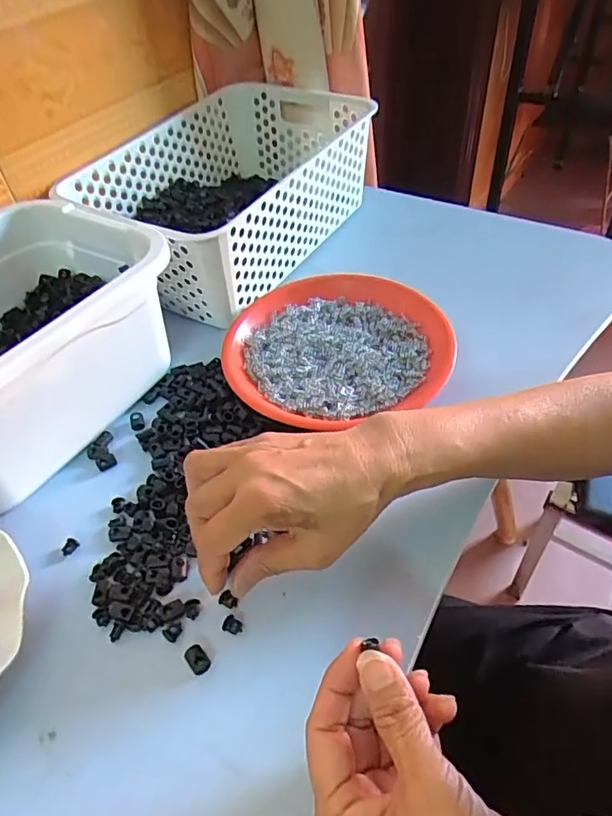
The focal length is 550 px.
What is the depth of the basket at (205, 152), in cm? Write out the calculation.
Endpoints: (163, 307), (376, 102)
Actual span ≈ 32.2 cm
Span in pixels = √((376 − 163)² + (307 − 102)²) = 296 px
Depth = focal length × actual span / span in pixels = 550 × 32.2 / 296 = 59.8 cm
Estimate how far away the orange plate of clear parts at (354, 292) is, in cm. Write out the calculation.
Endpoints: (221, 352), (456, 352)
Actual span ≈ 21.1 cm
Span in pixels = 456 − 221 = 235 px
Depth = focal length × actual span / span in pixels = 550 × 21.1 / 235 = 49.4 cm
